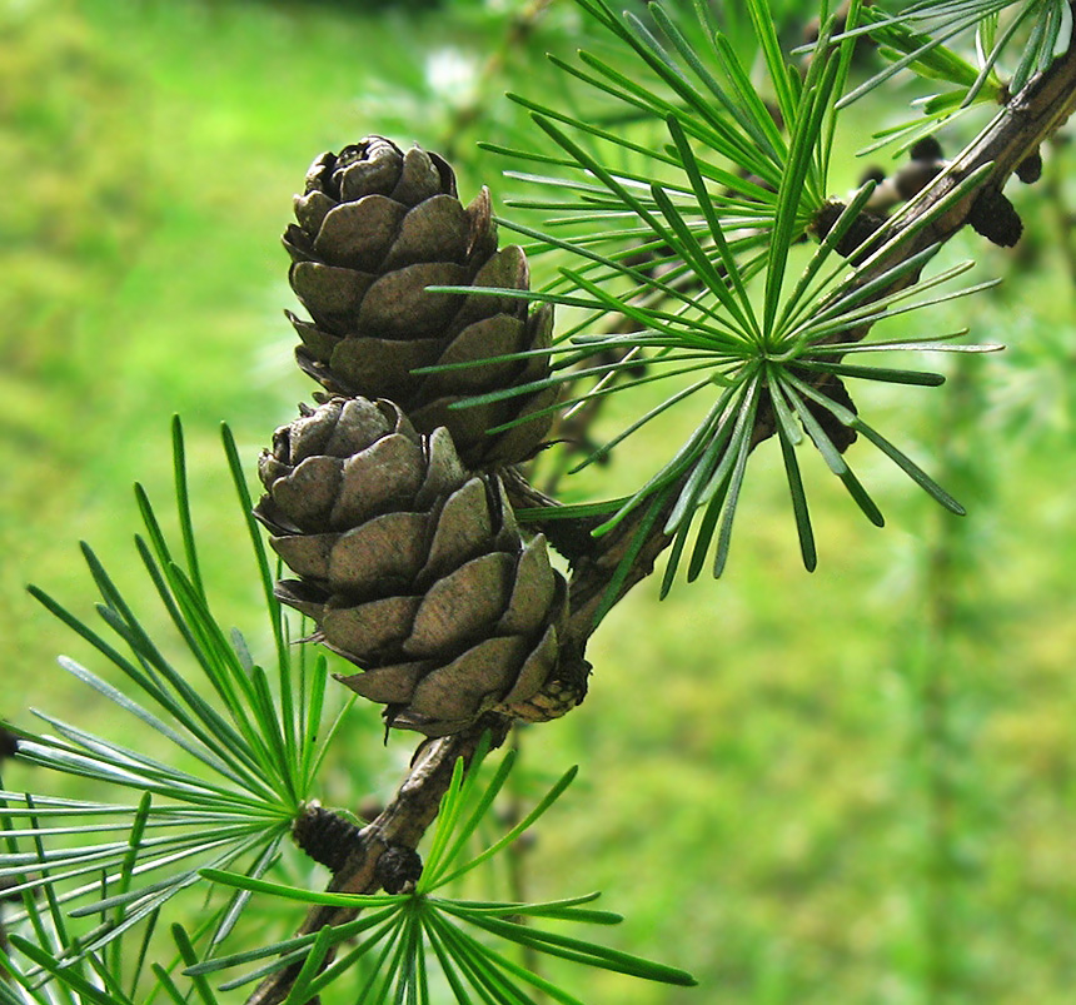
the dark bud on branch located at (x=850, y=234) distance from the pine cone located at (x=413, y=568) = 48 mm
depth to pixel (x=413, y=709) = 132 mm
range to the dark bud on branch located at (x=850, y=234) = 148 mm
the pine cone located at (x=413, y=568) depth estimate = 132 mm
